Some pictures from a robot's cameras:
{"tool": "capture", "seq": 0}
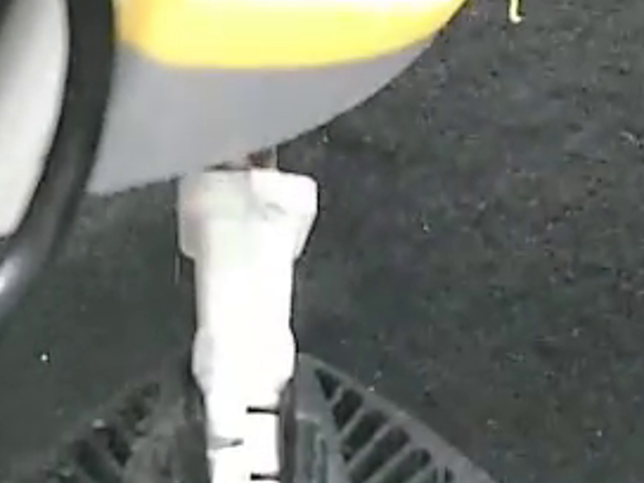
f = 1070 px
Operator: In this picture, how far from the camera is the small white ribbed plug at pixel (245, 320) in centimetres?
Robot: From the lens, the small white ribbed plug at pixel (245, 320) is about 13 centimeters away.
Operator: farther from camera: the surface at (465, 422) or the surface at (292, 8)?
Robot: Between the surface at (465, 422) and the surface at (292, 8), the object deeper in the scene is the surface at (465, 422).
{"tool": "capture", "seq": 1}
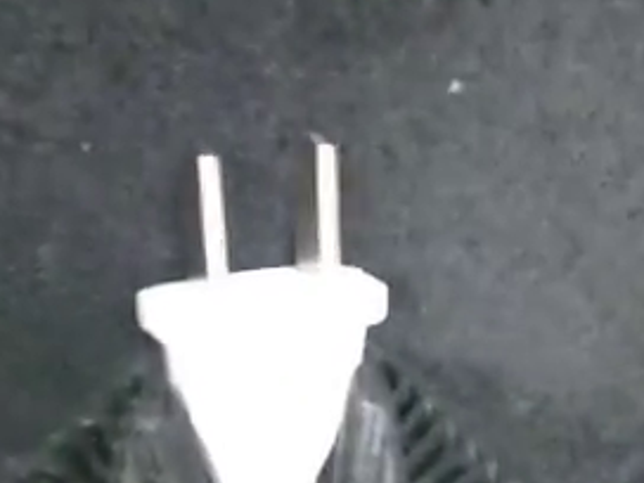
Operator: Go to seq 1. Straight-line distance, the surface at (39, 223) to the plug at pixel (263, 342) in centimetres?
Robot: The distance from the surface at (39, 223) to the plug at pixel (263, 342) is 3 centimeters.
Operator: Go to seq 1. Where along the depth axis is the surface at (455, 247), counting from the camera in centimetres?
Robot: The surface at (455, 247) lies at roughly 12 centimeters from the camera.
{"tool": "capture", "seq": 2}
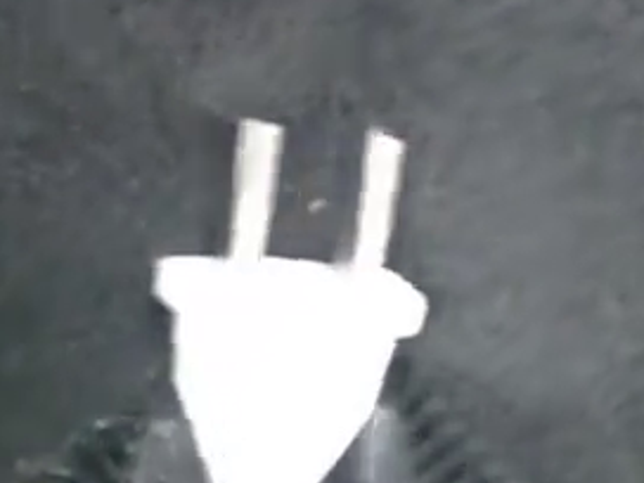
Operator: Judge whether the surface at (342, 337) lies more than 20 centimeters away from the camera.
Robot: Nope.
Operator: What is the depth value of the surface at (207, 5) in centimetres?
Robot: The image puts the surface at (207, 5) at a depth of 10 centimeters.
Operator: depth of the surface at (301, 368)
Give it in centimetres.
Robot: The depth of the surface at (301, 368) is 11 centimeters.
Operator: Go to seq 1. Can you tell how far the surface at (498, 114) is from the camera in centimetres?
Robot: The surface at (498, 114) lies at roughly 11 centimeters from the camera.
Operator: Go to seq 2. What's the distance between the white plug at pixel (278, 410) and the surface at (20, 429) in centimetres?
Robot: The Euclidean distance from the white plug at pixel (278, 410) to the surface at (20, 429) measures 3 centimeters.
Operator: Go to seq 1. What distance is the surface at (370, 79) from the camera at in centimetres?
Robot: The scene depth at the surface at (370, 79) is 11 centimeters.
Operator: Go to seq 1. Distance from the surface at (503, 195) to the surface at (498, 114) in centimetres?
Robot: Measured point to point, the surface at (498, 114) and the surface at (503, 195) are 1 centimeter apart.
